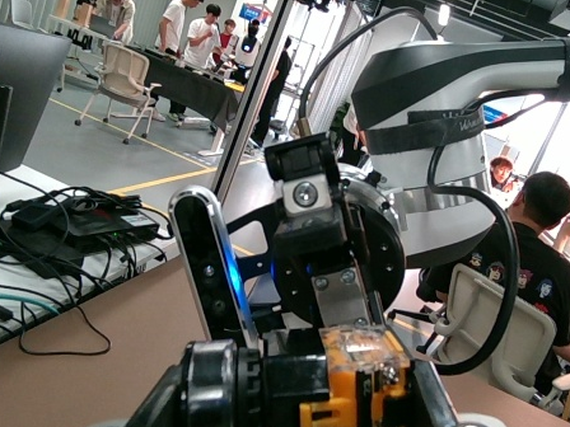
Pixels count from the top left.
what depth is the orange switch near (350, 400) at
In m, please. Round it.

That's 0.14 m.

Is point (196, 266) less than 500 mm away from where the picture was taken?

Yes.

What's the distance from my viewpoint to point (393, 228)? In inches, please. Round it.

I'd estimate 12 in.

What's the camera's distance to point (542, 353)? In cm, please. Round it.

Depth: 174 cm.

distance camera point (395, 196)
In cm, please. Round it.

I'd estimate 39 cm.

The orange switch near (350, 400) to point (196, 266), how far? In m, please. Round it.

About 0.17 m, straight-line.

